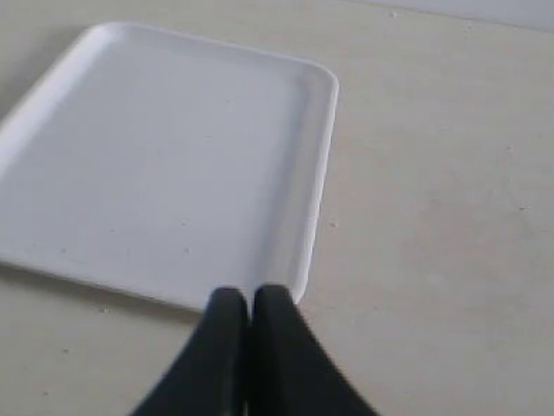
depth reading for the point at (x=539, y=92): 0.57 m
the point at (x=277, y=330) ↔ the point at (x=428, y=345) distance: 0.27 m
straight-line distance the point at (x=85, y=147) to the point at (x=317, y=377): 0.36 m
